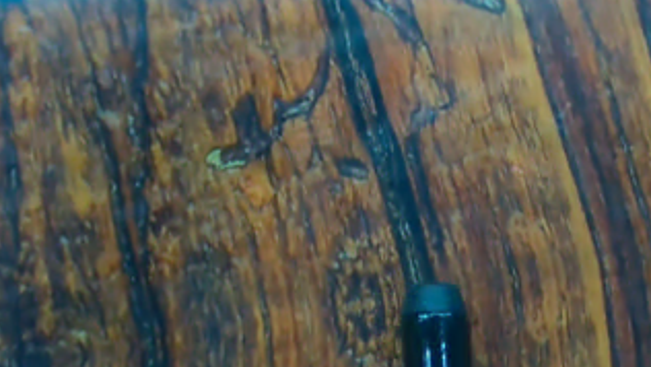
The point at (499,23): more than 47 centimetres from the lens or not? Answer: Nope.
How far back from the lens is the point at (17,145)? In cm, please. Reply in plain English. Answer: Roughly 30.3 centimetres.
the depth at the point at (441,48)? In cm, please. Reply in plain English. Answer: About 29.8 centimetres.
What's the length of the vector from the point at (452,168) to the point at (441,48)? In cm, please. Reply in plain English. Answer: Looks like 4.0 centimetres.
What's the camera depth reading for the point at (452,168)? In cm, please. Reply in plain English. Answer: That's 29.0 centimetres.
